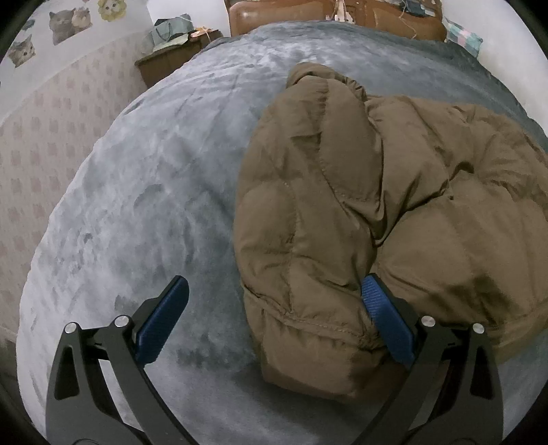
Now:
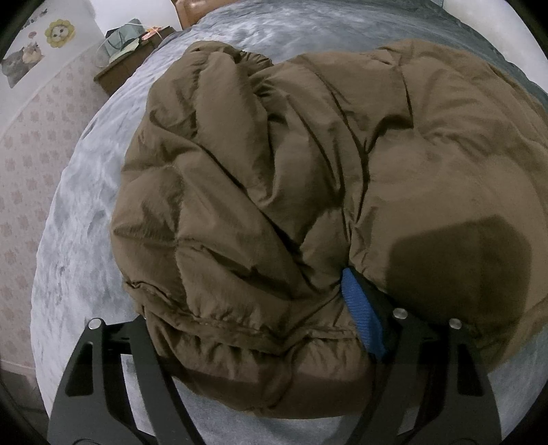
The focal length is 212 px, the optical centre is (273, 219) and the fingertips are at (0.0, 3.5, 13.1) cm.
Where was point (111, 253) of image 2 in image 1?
[172, 231]
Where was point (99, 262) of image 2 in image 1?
[152, 237]
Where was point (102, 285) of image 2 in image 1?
[154, 263]
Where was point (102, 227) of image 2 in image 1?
[158, 201]
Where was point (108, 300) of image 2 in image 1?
[161, 280]
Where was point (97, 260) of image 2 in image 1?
[148, 235]
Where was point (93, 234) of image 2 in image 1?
[143, 208]
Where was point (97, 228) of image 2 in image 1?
[150, 202]
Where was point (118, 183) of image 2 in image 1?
[183, 164]
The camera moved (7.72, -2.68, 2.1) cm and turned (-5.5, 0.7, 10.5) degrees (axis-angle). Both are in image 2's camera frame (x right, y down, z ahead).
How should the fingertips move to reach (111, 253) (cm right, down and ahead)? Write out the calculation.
Same point in image 1: (172, 231)
Lens distortion: too large to triangulate
Depth by eye: about 18.8 cm
Right of the camera: about -18.7 cm
Down from the camera: about 3.9 cm
From the fingertips = (right, down, depth) - fingertips = (-18.7, 3.9, 18.8) - (0.0, 3.5, 13.1) = (-18.7, 0.4, 5.7) cm
Between the fingers? no
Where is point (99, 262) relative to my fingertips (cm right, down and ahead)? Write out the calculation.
Same point in image 1: (152, 237)
Lens distortion: too large to triangulate
Depth by eye: about 18.7 cm
Right of the camera: about -21.0 cm
Down from the camera: about 5.1 cm
From the fingertips = (right, down, depth) - fingertips = (-21.0, 5.1, 18.7) - (0.0, 3.5, 13.1) = (-21.0, 1.6, 5.6) cm
Between the fingers? no
